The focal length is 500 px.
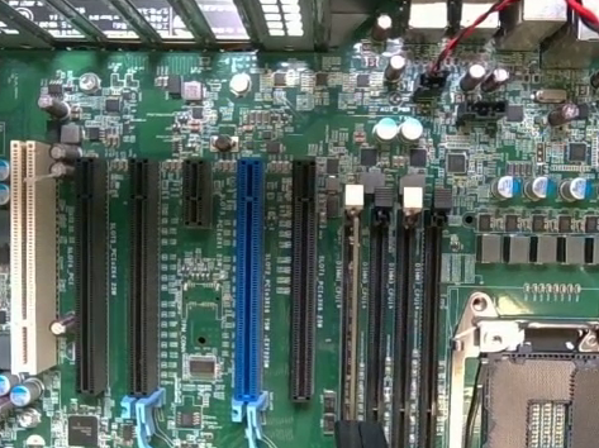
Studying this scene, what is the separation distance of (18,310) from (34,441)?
2.24 inches

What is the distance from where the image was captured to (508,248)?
184 mm

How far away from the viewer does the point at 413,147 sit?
192 mm

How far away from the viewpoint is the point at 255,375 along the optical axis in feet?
0.618

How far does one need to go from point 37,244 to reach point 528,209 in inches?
7.32

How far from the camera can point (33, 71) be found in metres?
0.201

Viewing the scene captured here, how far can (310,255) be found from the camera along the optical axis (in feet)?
0.624

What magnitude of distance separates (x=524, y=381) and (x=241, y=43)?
0.169 metres

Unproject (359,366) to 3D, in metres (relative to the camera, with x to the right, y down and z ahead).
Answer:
(0.023, 0.056, 0.191)

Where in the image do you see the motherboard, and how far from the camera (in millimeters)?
(209, 319), 197 millimeters

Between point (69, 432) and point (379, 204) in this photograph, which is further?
point (69, 432)

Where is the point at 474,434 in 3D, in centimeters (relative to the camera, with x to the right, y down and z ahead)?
(6.8, 8.3, 18.8)

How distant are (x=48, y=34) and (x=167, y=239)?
3.43 inches

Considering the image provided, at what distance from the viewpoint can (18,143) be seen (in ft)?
0.608

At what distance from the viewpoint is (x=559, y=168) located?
0.188 metres

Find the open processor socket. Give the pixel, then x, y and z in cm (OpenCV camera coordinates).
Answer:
(547,415), at (9.7, 7.5, 18.5)

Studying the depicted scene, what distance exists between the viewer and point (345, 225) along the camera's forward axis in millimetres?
193
